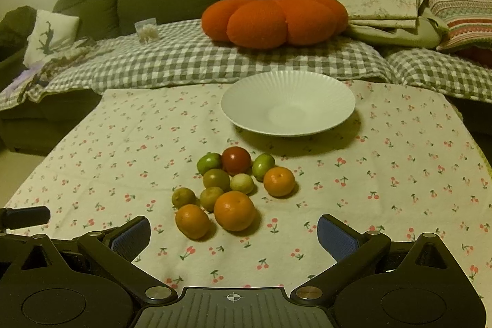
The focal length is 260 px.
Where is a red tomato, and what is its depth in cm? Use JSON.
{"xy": [237, 159], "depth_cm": 31.3}
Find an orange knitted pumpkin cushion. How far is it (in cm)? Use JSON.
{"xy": [252, 19], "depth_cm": 46.3}
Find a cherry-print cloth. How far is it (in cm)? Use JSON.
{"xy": [403, 170], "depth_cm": 28.1}
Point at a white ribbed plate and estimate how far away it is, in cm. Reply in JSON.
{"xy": [284, 103], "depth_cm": 43.3}
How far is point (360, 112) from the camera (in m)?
0.395
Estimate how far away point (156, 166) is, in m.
0.361
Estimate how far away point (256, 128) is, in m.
0.347
